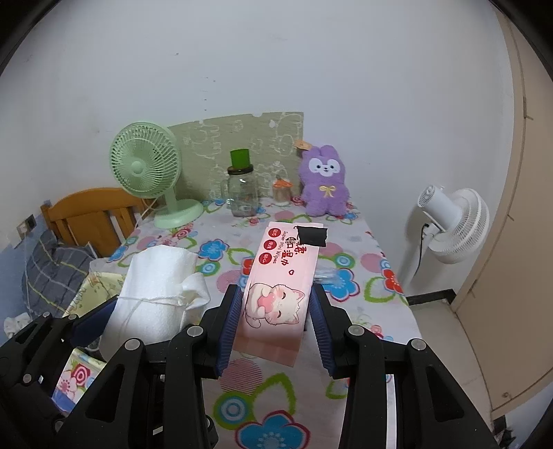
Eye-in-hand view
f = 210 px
In this photo, of pixel (190, 276) and pixel (374, 355), the more distant one is pixel (190, 276).
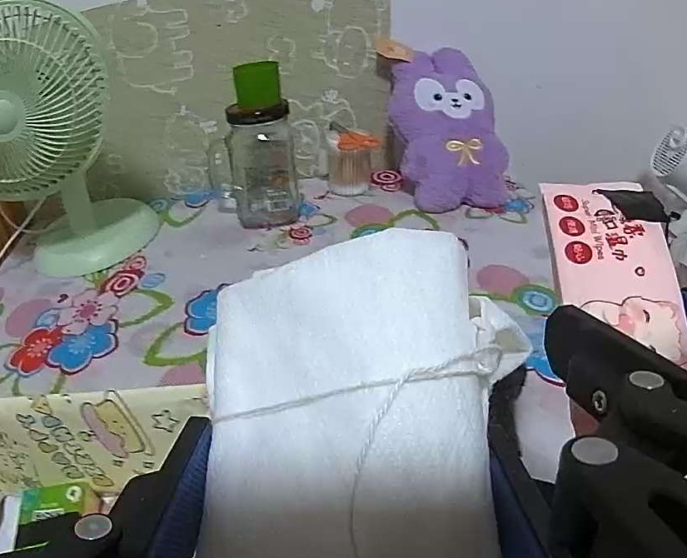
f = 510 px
In this photo, of pixel (163, 315) and pixel (472, 181), the more distant one is pixel (472, 181).
